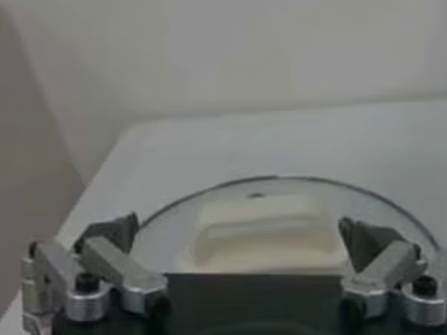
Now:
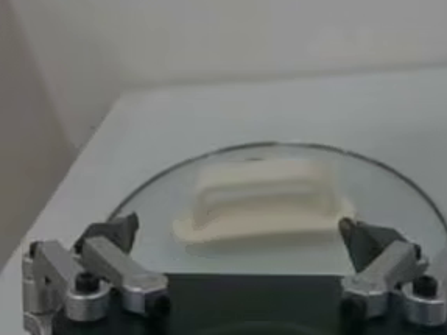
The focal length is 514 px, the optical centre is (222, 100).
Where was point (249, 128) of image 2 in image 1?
[253, 161]
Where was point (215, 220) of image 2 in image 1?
[217, 257]
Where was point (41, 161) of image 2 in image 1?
[49, 193]
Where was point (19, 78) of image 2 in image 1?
[28, 112]
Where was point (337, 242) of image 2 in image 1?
hidden
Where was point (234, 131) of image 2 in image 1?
[237, 164]
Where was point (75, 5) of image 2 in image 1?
[82, 41]
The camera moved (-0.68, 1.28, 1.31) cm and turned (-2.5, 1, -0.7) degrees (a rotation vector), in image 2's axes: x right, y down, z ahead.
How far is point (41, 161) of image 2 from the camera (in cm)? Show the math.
In image 1: (49, 193)
Lens distortion: small
With the camera's turn undone = (49, 193) rotated by (2.5, -1, 0.7) degrees = (39, 168)
Shift in y = 168 - 161 = 7 px, too small to triangulate
Depth by eye ≈ 80.7 cm
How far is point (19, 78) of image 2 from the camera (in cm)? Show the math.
In image 1: (28, 112)
Lens distortion: small
With the camera's turn undone = (28, 112) rotated by (2.5, -1, 0.7) degrees = (18, 87)
Shift in y = 87 - 78 = 9 px, too small to triangulate
Depth by eye ≈ 74.8 cm
